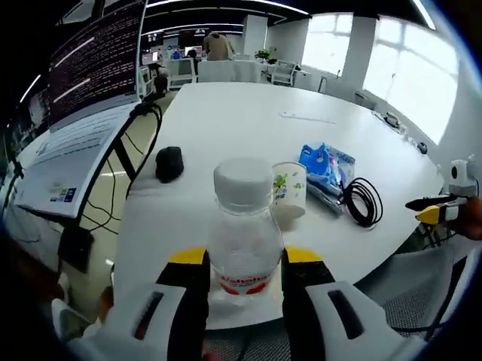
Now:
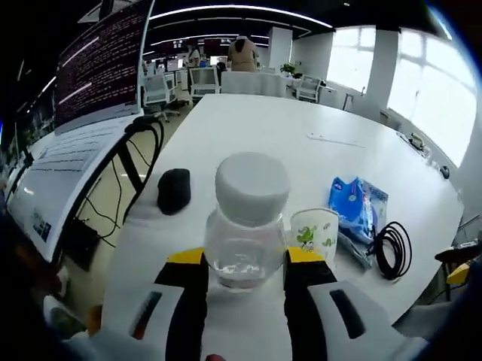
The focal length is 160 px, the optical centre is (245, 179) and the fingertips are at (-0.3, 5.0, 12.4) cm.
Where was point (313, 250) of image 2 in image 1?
[286, 191]
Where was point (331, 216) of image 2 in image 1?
[299, 168]
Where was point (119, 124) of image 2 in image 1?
[123, 110]
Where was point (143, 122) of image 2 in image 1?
[145, 107]
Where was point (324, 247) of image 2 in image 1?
[294, 188]
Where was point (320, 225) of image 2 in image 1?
[290, 173]
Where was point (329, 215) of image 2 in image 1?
[297, 167]
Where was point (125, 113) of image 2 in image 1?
[125, 102]
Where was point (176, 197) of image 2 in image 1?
[171, 168]
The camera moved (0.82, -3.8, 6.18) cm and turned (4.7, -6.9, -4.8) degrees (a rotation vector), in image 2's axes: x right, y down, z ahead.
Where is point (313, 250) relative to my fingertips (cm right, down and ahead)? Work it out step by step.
In image 1: (286, 191)
Lens distortion: too large to triangulate
Depth by eye ≈ 15.7 cm
Right of the camera ≈ 7.7 cm
Down from the camera ≈ 8.2 cm
From the fingertips = (right, down, depth) - fingertips = (7.7, 8.2, 15.7) - (-0.3, 5.0, 12.4) = (8.0, 3.2, 3.3) cm
If I closed now, would that point be between the fingertips? no
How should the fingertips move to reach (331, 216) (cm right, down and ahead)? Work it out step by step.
In image 1: (299, 168)
Lens distortion: too large to triangulate
Depth by eye ≈ 18.0 cm
Right of the camera ≈ 11.1 cm
Down from the camera ≈ 4.9 cm
From the fingertips = (right, down, depth) - fingertips = (11.1, 4.9, 18.0) - (-0.3, 5.0, 12.4) = (11.4, -0.1, 5.6) cm
If I closed now, would that point be between the fingertips? no
